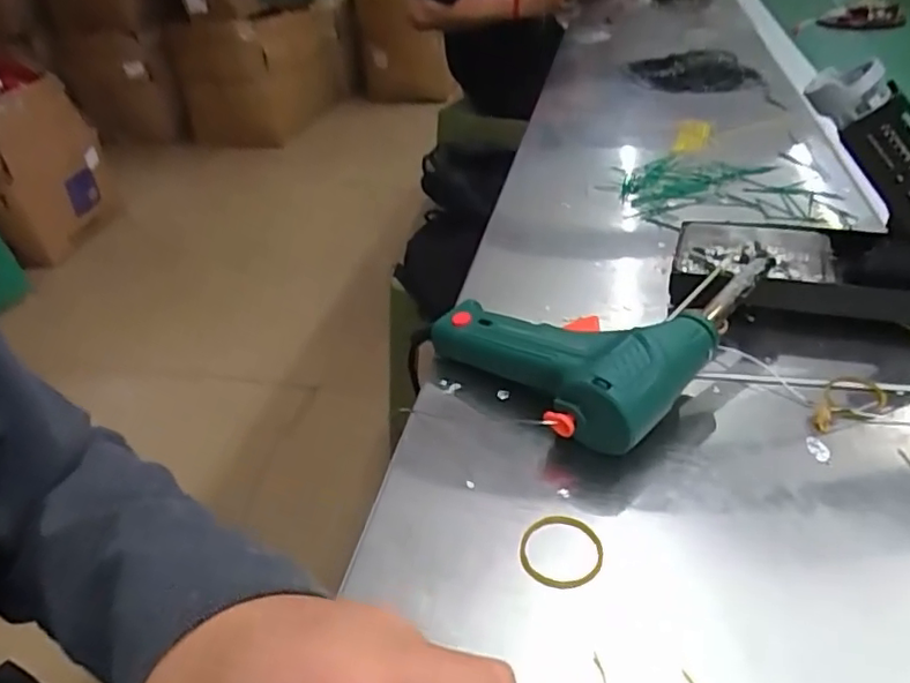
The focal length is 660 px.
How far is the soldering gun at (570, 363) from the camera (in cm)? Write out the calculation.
Edge pixels: (415, 335), (758, 281)
Real span ≈ 20.4 cm
Span in the image = √((758 − 415)² + (335 − 281)²) = 347 px
Distance from the camera = focal length × real span ÷ span in the image = 660 × 20.4 ÷ 347 = 38.8 cm
